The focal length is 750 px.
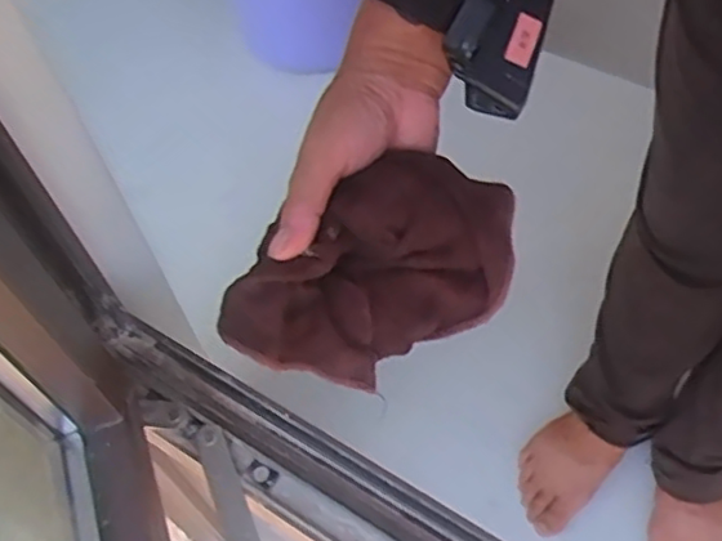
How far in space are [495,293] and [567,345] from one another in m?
0.66

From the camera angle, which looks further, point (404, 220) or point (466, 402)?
point (466, 402)

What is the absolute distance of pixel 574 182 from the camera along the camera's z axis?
38.51 inches

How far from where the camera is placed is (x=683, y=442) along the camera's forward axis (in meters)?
0.83

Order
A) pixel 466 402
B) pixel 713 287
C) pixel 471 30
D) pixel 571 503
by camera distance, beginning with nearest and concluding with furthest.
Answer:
pixel 471 30 < pixel 713 287 < pixel 571 503 < pixel 466 402

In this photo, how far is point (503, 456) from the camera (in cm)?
99.3

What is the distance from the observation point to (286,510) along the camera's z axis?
0.43 m

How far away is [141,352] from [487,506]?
1.981 ft

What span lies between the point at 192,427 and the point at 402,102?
0.23 metres

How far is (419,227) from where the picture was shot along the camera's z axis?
39.6cm

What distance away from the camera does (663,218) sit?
59.0 centimetres

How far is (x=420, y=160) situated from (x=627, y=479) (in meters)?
0.68

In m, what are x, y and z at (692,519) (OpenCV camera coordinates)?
(0.375, 0.282, 0.849)

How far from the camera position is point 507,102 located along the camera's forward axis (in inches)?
14.39

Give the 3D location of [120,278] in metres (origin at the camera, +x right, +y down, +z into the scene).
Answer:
(-0.641, 0.022, 2.002)

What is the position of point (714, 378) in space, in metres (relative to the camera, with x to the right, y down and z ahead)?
(0.358, 0.109, 0.761)

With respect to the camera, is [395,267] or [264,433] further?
[264,433]

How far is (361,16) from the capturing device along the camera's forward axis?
0.39m

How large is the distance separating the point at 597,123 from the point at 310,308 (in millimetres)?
701

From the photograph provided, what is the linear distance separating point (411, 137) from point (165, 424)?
0.23 meters

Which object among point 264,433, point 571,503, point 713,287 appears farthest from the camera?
point 571,503

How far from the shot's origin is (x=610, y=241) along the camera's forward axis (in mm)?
1010

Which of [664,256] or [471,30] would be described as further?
[664,256]
